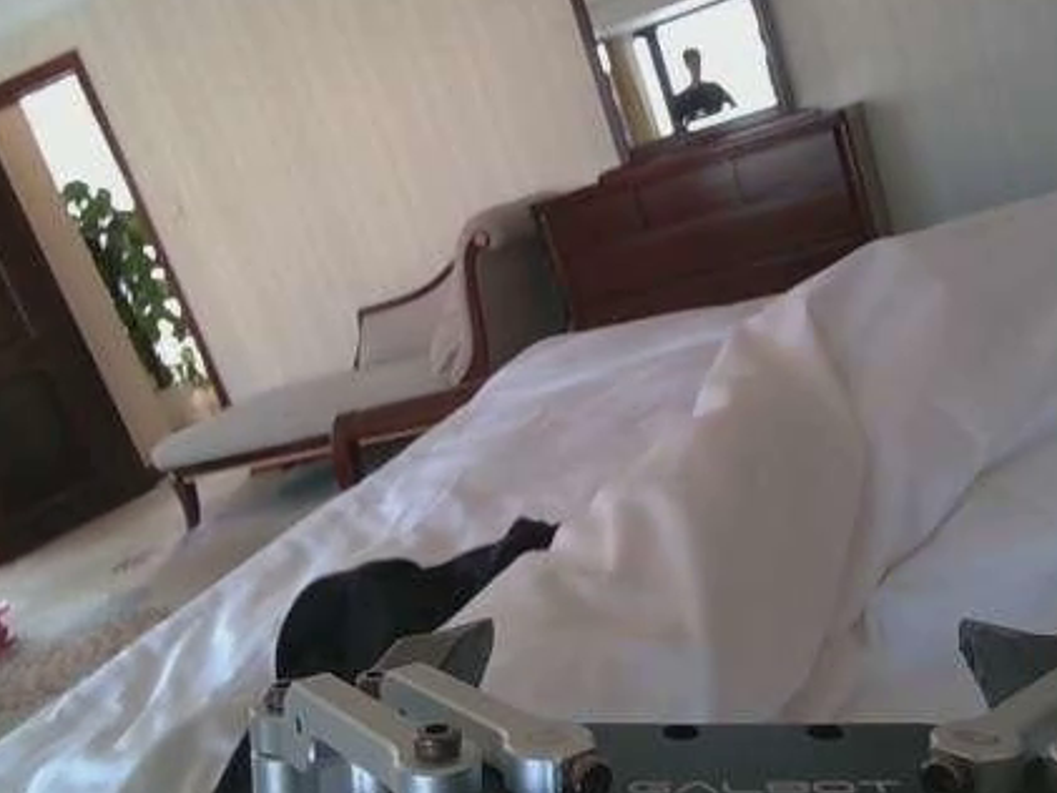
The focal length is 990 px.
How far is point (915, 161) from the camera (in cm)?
351.1
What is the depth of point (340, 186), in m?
4.173
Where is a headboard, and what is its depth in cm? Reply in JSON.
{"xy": [724, 219], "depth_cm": 327.8}
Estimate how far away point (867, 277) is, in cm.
57.4
